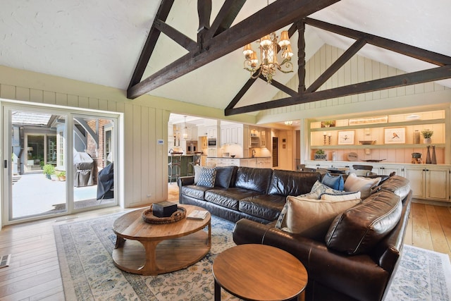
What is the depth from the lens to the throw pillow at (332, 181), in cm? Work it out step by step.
Edge pixels: (320, 181), (344, 181)
Real size across the view ≈ 31.3 cm
Size in the image = 344 − 320 = 24 px
Focal length ≈ 200 px
Distance from the camera = focal length × real size ÷ size in the image = 200 × 31.3 ÷ 24 = 260.8 cm
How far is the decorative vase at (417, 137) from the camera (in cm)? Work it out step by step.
Edge pixels: (416, 129), (416, 144)
Real size across the view ≈ 37.1 cm
Size in the image = 144 − 129 = 15 px
Distance from the camera = focal length × real size ÷ size in the image = 200 × 37.1 ÷ 15 = 494.7 cm
